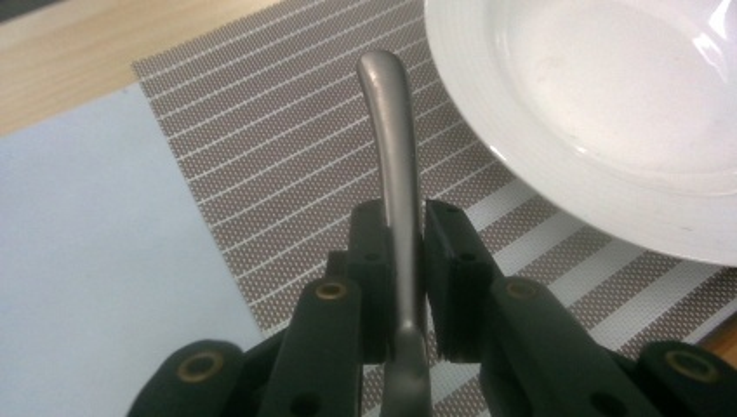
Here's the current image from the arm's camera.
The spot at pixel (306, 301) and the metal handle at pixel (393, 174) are 4.5 centimeters apart.
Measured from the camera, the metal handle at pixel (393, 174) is 10.0 centimeters away.
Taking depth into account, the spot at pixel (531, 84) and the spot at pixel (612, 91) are 4.2 centimeters apart.
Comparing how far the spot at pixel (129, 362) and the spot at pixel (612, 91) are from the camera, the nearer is the spot at pixel (129, 362).
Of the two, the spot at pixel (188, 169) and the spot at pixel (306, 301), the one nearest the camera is the spot at pixel (306, 301).
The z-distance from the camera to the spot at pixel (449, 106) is 18.4 centimeters.
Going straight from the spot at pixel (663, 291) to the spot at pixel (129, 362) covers 21.5 centimeters.
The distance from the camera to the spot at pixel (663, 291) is 15.5 centimeters.
